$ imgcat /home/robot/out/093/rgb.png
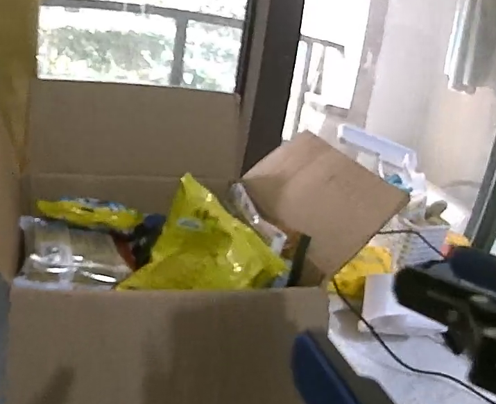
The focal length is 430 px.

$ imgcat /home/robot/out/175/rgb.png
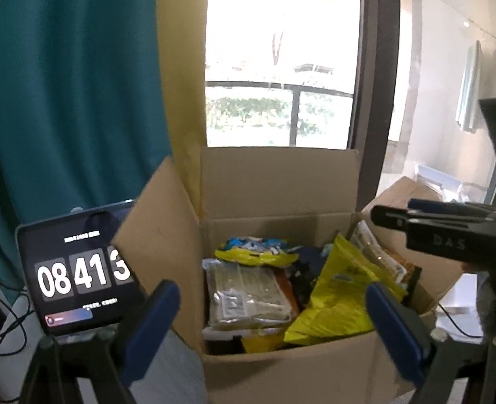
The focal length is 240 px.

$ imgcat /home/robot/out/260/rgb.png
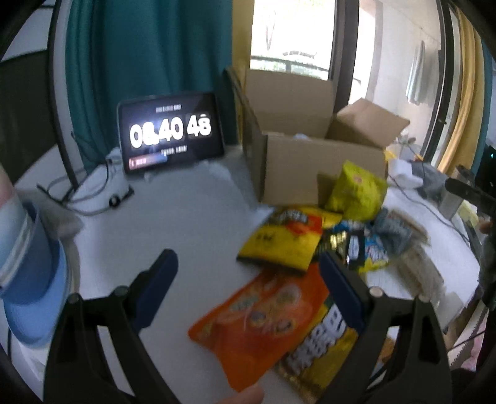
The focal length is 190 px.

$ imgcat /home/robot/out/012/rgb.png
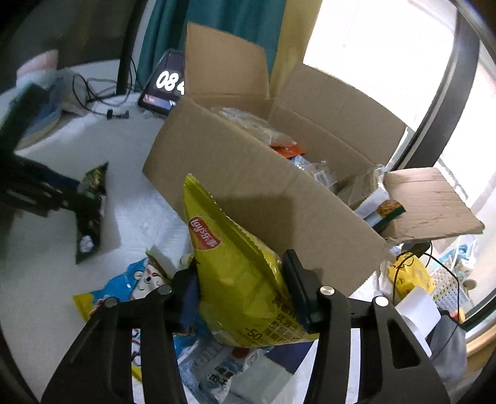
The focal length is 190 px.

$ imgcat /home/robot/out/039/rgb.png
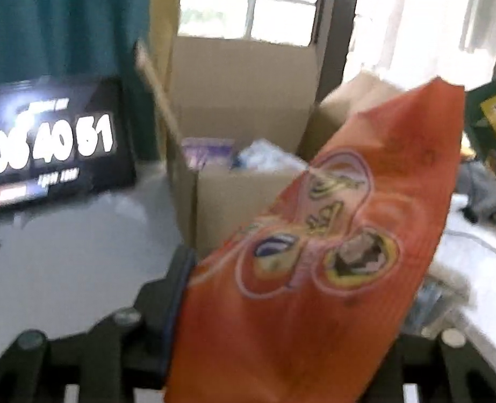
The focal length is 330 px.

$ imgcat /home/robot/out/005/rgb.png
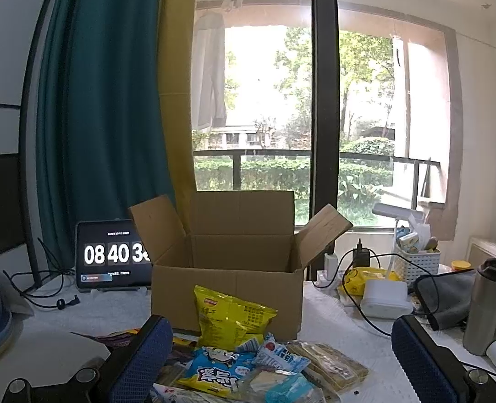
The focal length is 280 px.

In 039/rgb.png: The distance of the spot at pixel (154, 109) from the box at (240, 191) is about 26.1 cm.
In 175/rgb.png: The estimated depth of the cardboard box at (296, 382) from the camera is 16.8 cm.
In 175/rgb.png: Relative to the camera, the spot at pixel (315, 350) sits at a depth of 17.5 cm.
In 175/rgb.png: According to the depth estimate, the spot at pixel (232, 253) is 30.6 cm from the camera.
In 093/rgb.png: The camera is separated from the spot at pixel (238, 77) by 66.0 cm.
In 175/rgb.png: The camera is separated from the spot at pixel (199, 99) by 30.9 cm.
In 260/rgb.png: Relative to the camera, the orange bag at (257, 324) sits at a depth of 14.3 cm.
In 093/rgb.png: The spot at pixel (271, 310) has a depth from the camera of 33.7 cm.
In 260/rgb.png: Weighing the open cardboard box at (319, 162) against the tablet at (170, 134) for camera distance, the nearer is the open cardboard box.
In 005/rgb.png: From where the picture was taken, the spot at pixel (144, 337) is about 8.8 cm away.
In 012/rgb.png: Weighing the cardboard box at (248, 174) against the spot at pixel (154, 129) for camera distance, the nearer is the cardboard box at (248, 174).
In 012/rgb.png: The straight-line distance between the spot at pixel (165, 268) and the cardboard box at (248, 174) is 13.1 cm.
